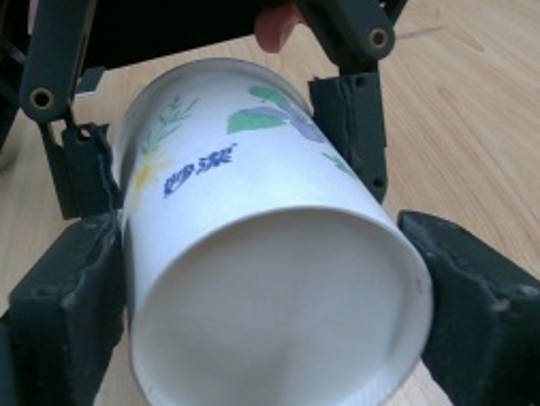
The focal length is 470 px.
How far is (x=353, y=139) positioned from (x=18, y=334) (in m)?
0.10

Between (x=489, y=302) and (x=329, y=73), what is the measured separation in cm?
34.9

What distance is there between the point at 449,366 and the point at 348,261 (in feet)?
0.08

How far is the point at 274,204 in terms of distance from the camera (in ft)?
0.22

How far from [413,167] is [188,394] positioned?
254 mm

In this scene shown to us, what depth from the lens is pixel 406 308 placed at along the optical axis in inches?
3.14

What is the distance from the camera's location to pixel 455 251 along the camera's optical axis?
0.08 m

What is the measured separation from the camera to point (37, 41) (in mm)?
99

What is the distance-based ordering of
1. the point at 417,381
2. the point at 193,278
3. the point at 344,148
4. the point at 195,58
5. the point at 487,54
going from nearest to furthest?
the point at 193,278
the point at 344,148
the point at 417,381
the point at 487,54
the point at 195,58

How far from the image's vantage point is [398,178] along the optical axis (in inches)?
11.74

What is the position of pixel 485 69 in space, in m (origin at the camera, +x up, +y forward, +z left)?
(0.102, 0.376, -0.163)

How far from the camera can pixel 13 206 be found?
32.0 cm

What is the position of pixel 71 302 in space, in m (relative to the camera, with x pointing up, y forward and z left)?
(-0.014, 0.062, 0.028)

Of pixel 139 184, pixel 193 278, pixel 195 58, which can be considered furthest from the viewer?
pixel 195 58

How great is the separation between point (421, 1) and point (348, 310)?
0.47 m

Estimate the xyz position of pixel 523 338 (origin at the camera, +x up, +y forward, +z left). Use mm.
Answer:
(-19, 69, -36)

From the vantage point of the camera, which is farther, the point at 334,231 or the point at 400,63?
the point at 400,63

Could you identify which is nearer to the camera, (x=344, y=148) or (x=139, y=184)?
(x=139, y=184)

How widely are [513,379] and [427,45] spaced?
38.7 centimetres

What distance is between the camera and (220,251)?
7.0cm

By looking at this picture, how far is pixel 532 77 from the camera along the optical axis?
36.0 cm

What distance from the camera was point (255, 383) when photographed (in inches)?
3.17
